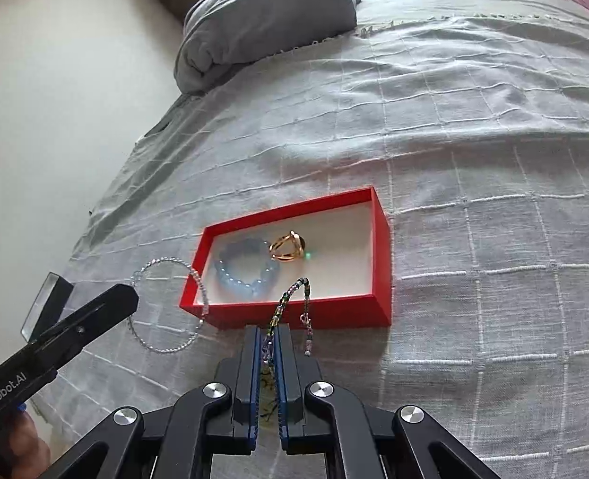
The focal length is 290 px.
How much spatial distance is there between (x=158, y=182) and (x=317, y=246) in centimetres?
47.5

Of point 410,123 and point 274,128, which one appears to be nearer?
point 410,123

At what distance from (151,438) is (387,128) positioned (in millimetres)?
375

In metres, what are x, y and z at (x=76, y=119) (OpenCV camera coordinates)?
(-1.115, -0.658, 1.121)

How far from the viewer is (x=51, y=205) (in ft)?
3.339

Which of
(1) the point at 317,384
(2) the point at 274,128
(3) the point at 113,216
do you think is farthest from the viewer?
(3) the point at 113,216

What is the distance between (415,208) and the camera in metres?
0.257

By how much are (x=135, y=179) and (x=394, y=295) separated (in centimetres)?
65.7

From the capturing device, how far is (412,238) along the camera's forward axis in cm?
24.2

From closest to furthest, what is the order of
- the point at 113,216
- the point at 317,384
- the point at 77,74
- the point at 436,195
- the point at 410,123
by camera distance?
the point at 317,384
the point at 436,195
the point at 410,123
the point at 113,216
the point at 77,74

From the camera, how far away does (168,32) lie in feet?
5.386

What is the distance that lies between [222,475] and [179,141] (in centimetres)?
66.5

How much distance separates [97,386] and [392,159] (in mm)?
498

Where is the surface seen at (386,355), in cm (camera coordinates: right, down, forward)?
(7.0, 8.4, 19.6)

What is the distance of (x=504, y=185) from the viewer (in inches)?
8.63

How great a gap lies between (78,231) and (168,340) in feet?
4.084

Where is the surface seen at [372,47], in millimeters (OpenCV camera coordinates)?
(174, -406, 506)

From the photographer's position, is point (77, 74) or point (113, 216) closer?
point (113, 216)

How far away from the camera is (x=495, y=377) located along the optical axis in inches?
5.82

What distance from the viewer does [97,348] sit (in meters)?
0.366

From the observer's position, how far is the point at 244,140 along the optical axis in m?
0.487

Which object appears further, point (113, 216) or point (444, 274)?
point (113, 216)

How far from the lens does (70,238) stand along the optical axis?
1.101 metres
